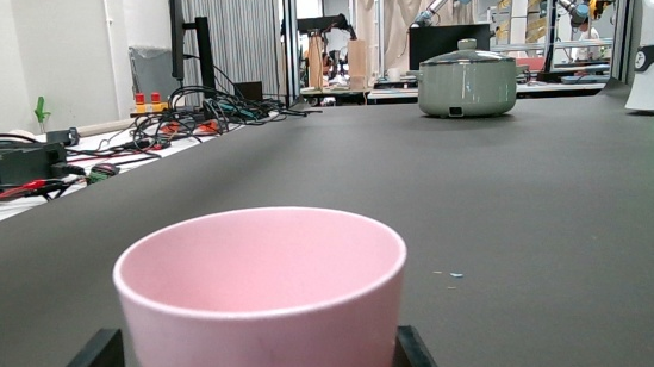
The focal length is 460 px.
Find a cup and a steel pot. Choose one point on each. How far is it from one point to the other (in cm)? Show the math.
Cup: at (240, 359), depth ≈ 9.0 cm
Steel pot: at (467, 81), depth ≈ 111.6 cm
Offset across the image ≈ 52.5 cm
Depth offset = 111.6 − 9.0 = 102.6 cm
Straight-line distance = √(offset across the image² + depth offset²) = √(52.5² + 102.6²) = 115.3 cm
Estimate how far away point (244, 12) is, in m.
2.924
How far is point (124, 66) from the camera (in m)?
2.629
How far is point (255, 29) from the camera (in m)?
2.934
